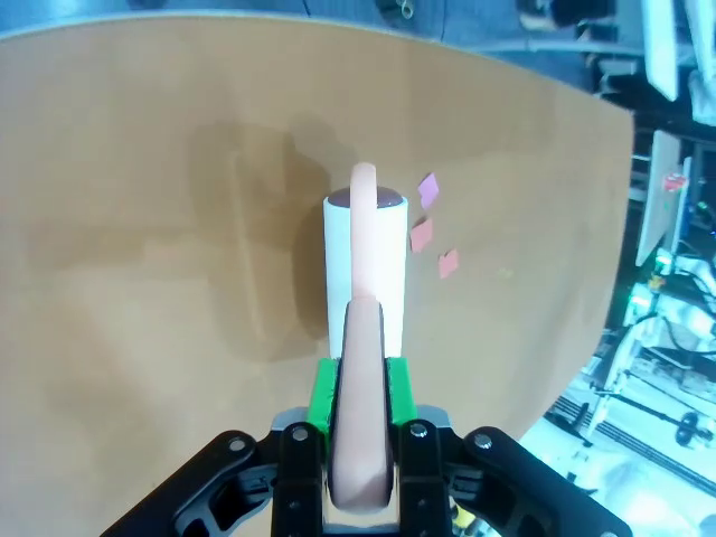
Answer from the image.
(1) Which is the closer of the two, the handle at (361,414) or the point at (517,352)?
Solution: the handle at (361,414)
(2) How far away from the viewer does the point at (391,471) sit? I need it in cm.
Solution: 10 cm
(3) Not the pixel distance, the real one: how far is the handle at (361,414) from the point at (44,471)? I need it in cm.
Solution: 19 cm
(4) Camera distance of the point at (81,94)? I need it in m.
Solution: 0.13 m
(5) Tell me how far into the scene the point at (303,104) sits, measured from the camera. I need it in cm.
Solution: 21 cm
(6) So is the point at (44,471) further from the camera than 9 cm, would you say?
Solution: yes
